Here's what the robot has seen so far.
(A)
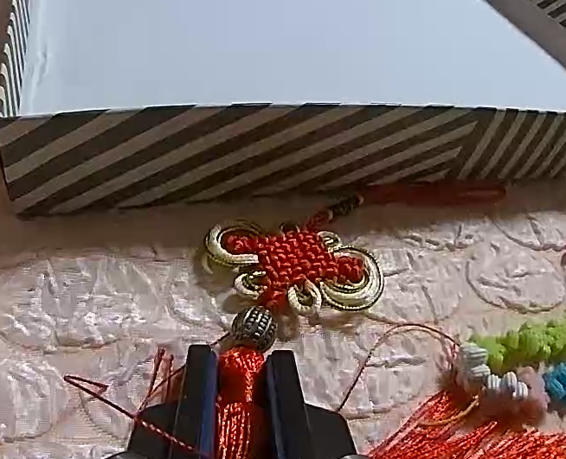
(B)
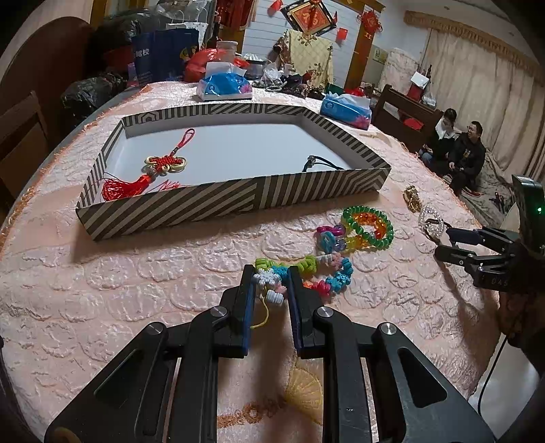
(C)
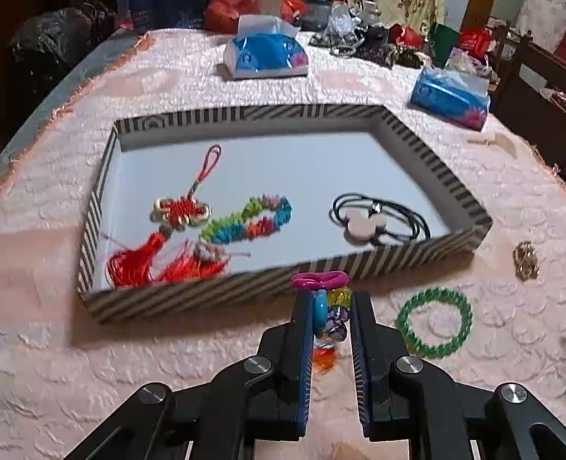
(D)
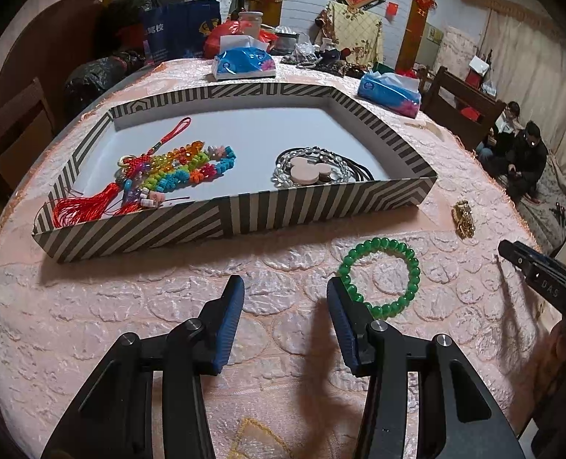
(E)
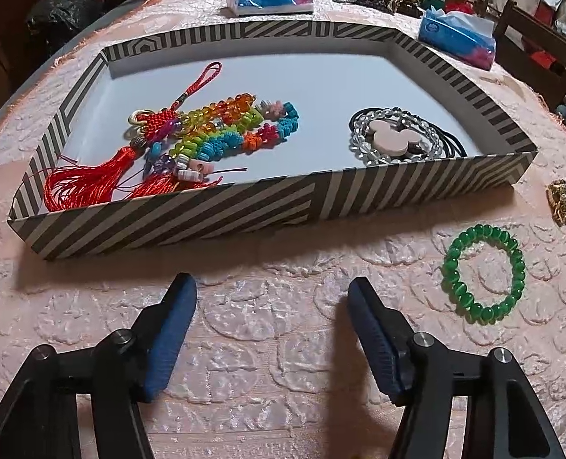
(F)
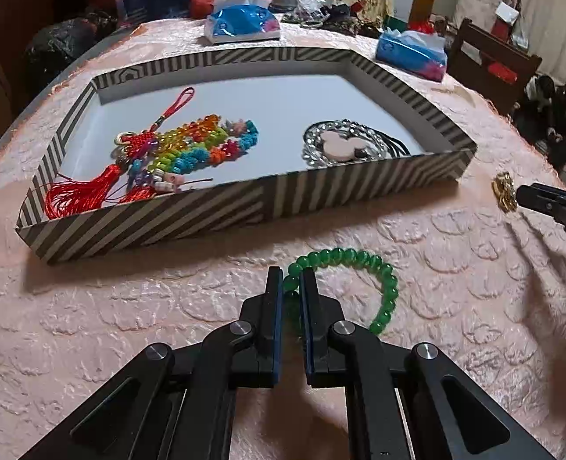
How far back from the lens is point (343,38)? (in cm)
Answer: 49.2 cm
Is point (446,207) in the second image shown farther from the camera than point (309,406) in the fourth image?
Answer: Yes
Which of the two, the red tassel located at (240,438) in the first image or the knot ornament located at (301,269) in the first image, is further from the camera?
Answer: The knot ornament
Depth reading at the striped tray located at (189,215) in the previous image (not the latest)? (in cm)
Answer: 11.6 cm
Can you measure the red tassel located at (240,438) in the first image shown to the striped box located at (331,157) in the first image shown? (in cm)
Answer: 9.0 cm
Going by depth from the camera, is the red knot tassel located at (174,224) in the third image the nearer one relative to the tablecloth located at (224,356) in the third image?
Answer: No
